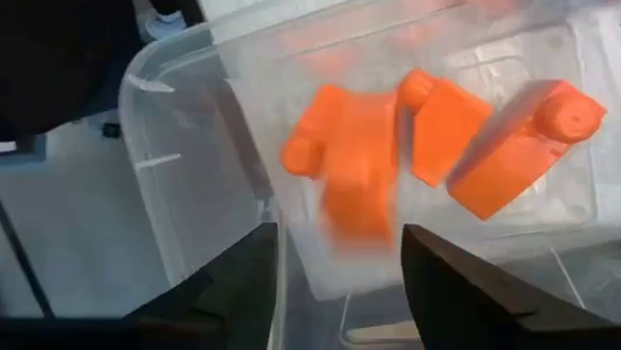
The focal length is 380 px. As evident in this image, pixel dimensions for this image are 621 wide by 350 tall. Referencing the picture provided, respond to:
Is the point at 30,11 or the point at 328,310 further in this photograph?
the point at 30,11

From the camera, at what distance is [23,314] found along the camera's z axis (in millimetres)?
1666

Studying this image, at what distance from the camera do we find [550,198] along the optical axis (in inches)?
10.54

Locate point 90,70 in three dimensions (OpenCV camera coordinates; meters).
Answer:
(-0.379, -0.179, 0.650)

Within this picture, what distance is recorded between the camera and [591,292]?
0.887 ft

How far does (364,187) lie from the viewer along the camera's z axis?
238 mm

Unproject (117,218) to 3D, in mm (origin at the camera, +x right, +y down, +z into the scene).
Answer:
(-717, 161, 1402)

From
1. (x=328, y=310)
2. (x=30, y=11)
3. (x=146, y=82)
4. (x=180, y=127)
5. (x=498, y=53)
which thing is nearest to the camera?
(x=146, y=82)

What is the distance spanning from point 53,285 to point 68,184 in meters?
0.49

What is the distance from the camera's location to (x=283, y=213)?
1.085 feet

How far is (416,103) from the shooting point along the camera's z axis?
250 millimetres

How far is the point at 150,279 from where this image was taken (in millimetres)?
1427

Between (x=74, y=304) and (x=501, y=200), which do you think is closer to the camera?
(x=501, y=200)

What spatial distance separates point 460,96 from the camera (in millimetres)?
235

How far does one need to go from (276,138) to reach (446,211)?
146mm

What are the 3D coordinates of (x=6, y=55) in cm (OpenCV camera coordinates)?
(-47.3, -18.5, 58.3)

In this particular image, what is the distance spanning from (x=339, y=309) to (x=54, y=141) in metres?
1.46

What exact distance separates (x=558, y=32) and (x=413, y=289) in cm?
23.2

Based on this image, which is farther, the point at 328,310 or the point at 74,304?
the point at 74,304

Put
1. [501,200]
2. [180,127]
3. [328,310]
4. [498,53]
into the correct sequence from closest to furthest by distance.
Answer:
[180,127]
[501,200]
[498,53]
[328,310]

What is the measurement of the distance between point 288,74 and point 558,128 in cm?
18.9

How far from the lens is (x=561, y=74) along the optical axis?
249 millimetres

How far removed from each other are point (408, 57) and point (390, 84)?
2.3 centimetres
